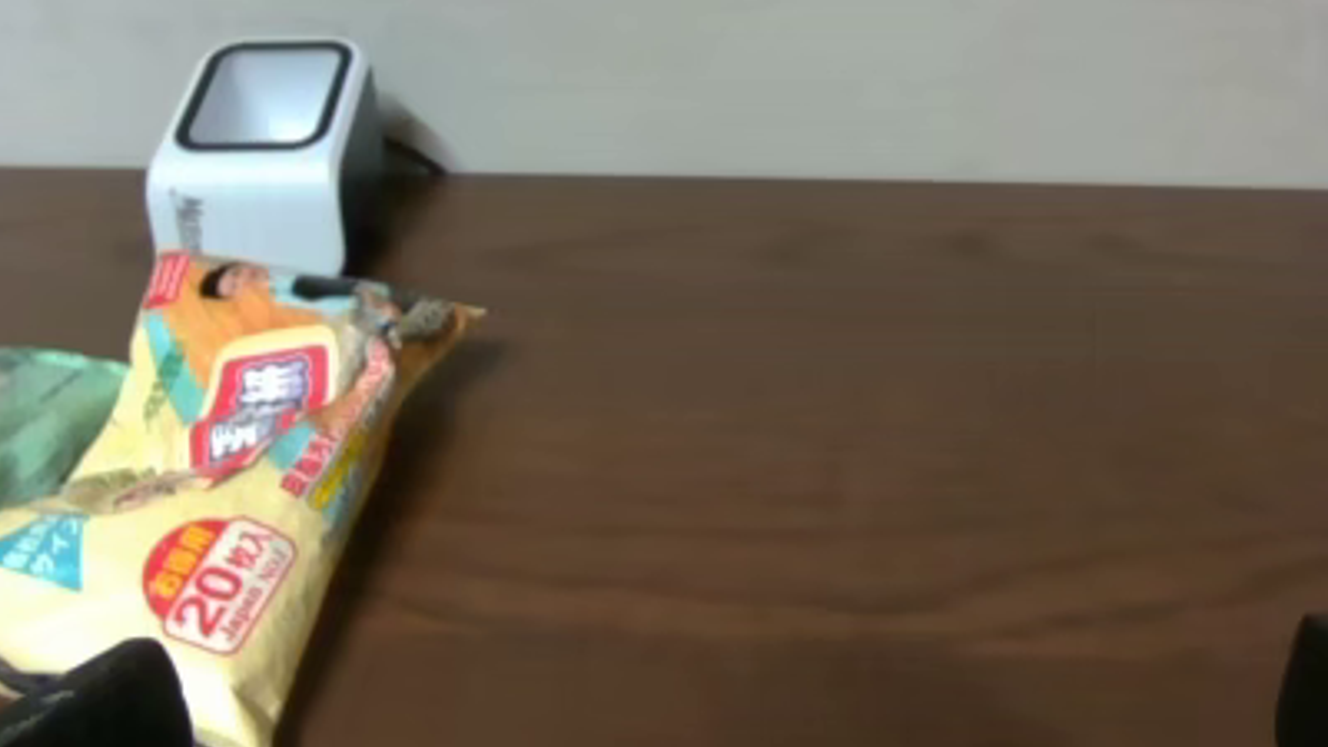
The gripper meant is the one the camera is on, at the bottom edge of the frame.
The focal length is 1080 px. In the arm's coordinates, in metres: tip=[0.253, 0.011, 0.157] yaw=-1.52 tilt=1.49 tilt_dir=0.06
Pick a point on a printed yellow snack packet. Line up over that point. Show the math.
Printed yellow snack packet: at (177, 552)
Spot straight below the gripper: below the picture
Error right in the picture ≈ -0.147 m
Error up in the picture ≈ 0.157 m
Picture right, in the arm's axes = (cos(yaw), sin(yaw)) = (cos(-1.52), sin(-1.52)) = (0.051, -0.999)
Picture up, in the arm's axes = (-sin(yaw), cos(yaw)) = (0.999, 0.051)
Move = error right * picture right + error up * picture up = -0.147 * (0.051, -0.999) + 0.157 * (0.999, 0.051) = (0.149, 0.155) m
Goal = tip + move = (0.253, 0.011) + (0.149, 0.155) = (0.402, 0.166) m
Length of the move = sqrt(0.149^2 + 0.155^2) = 0.215 m
Lined up before moving (within 0.02 m)? 0.215 >= 0.02, so no
